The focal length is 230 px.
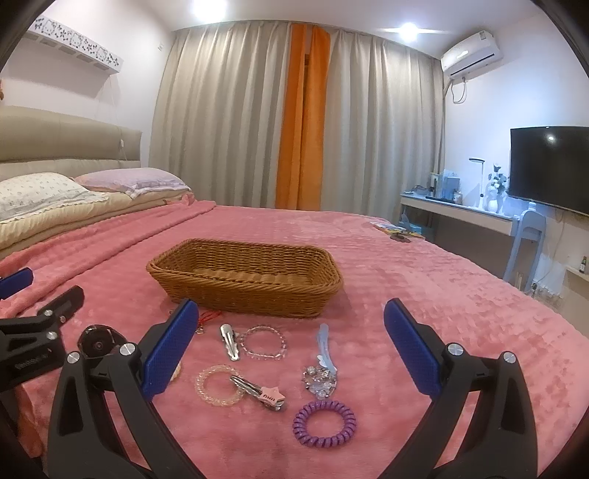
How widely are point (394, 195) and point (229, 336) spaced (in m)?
2.232

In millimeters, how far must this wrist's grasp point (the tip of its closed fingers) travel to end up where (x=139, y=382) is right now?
95

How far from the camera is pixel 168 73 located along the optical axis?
1691mm

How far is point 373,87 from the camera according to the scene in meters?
1.852

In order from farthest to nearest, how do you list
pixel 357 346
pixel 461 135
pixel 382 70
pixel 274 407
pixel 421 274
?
pixel 382 70 > pixel 461 135 > pixel 421 274 > pixel 357 346 > pixel 274 407

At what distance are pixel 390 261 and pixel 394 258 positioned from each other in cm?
3.9

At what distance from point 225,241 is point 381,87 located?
236.5 centimetres

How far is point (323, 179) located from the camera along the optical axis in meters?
2.086

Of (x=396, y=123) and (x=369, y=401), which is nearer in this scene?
(x=369, y=401)

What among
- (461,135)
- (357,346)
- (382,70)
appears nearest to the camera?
(357,346)

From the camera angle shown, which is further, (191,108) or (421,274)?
(191,108)

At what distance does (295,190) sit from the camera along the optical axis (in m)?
2.052

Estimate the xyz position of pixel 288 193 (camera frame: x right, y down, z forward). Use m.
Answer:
(-0.054, -0.425, 2.080)

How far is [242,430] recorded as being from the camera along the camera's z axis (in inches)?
5.17

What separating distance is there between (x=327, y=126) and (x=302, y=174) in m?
0.548

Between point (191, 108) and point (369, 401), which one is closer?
point (369, 401)

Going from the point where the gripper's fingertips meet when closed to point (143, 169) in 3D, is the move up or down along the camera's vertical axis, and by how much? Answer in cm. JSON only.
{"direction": "up", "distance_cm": 44.4}

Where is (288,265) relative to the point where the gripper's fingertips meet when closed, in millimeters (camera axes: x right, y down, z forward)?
(-12, 13, 312)

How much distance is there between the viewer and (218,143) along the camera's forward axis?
193.2 cm

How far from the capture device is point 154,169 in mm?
1172

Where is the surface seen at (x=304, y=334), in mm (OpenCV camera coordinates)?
(14, 121, 272)

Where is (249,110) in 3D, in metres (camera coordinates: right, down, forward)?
(-0.412, -1.200, 1.851)

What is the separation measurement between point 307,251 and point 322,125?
6.243ft

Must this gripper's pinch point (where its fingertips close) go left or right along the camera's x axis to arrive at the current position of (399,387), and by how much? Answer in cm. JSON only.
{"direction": "right", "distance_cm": 10.8}

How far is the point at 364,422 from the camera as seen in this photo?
0.141 meters

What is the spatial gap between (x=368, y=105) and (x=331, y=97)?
0.389 meters

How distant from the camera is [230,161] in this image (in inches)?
77.86
